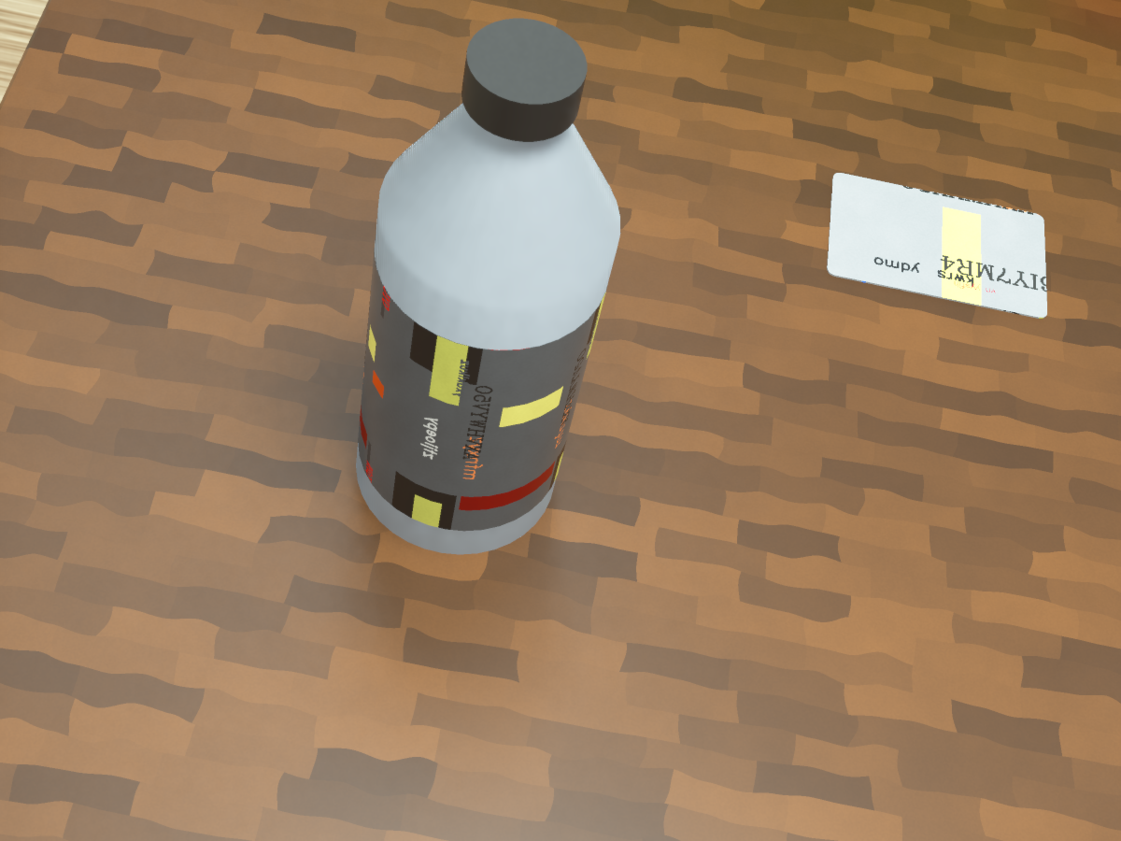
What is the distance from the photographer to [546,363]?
0.472m

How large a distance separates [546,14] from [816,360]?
0.641ft

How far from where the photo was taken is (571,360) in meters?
0.481

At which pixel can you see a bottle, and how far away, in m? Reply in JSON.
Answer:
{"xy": [485, 299], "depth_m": 0.444}

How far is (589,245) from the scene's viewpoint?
45.0 centimetres

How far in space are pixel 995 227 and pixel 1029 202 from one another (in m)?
0.024

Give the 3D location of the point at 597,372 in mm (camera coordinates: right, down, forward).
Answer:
(13, -17, 600)

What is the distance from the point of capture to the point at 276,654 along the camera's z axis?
1.706 feet

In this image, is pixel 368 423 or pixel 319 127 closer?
pixel 368 423

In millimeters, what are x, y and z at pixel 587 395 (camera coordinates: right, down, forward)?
(9, -9, 593)

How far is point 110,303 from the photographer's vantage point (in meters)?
0.586

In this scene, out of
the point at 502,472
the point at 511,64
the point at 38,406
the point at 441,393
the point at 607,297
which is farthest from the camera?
the point at 607,297

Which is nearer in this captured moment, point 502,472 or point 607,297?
point 502,472

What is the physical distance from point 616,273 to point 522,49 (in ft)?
0.697

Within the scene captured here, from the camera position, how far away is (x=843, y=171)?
0.675m

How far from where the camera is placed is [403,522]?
542mm

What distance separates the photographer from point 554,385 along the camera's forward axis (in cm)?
48.6

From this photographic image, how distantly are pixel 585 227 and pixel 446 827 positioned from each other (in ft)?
0.595
